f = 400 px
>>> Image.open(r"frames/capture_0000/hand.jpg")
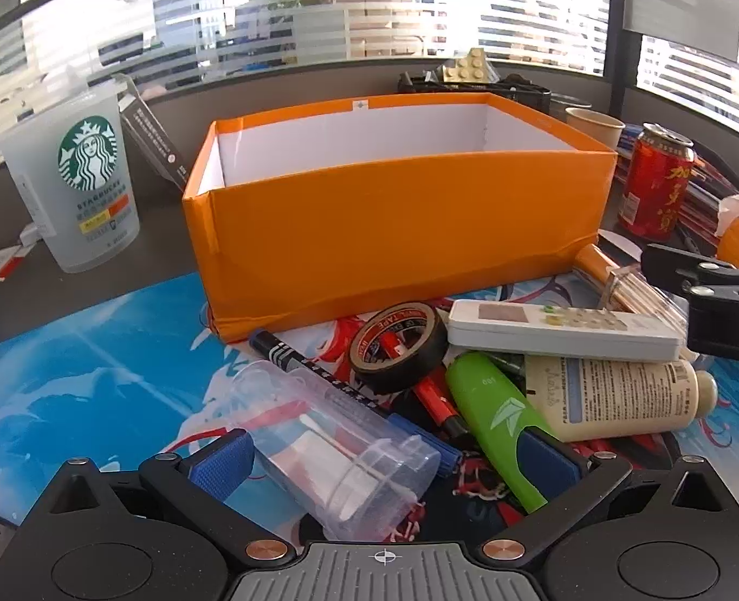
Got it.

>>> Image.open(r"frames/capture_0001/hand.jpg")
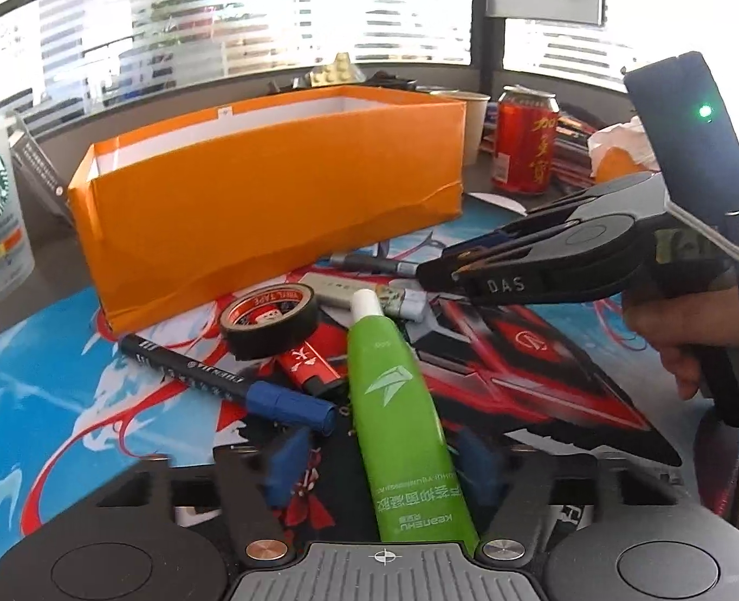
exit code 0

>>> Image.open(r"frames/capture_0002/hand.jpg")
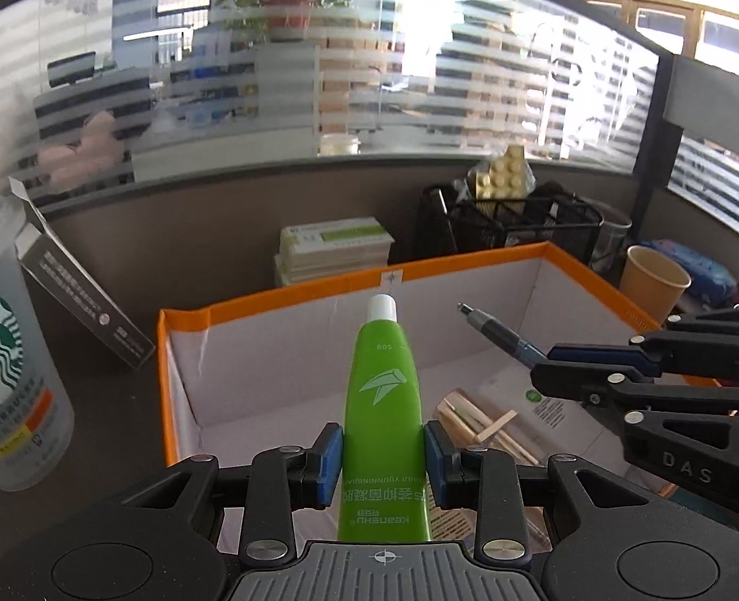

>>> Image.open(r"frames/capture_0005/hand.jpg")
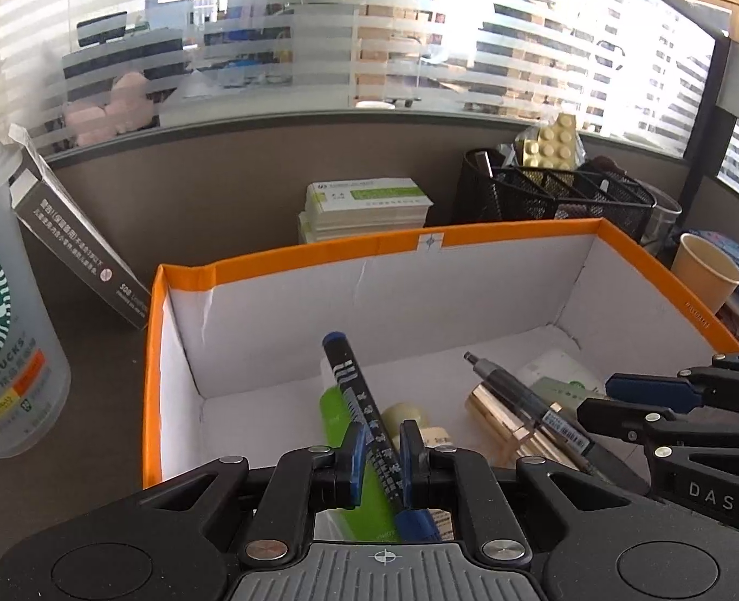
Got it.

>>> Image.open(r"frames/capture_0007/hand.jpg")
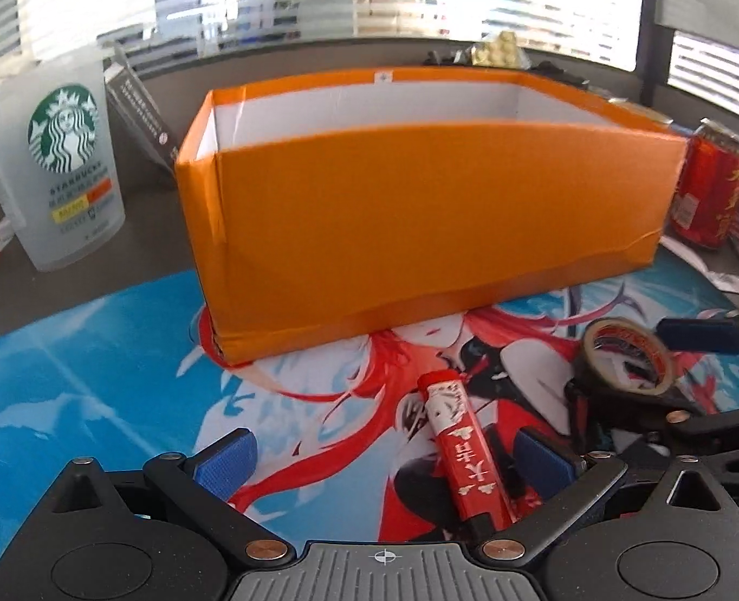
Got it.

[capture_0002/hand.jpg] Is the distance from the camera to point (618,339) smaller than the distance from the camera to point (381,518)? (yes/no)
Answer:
no
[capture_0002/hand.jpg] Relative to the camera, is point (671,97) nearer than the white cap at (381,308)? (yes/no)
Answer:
no
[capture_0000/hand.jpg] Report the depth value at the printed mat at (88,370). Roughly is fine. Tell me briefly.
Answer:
24 centimeters, roughly.
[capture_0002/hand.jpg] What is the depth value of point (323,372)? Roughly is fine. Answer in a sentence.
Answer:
It's 28 centimeters away.
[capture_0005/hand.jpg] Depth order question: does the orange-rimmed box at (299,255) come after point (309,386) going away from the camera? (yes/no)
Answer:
no
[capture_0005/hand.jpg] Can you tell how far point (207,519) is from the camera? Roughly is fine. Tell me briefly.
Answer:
Estimated at 6 centimeters.
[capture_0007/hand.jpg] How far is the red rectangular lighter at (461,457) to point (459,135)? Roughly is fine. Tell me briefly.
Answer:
roughly 12 centimeters
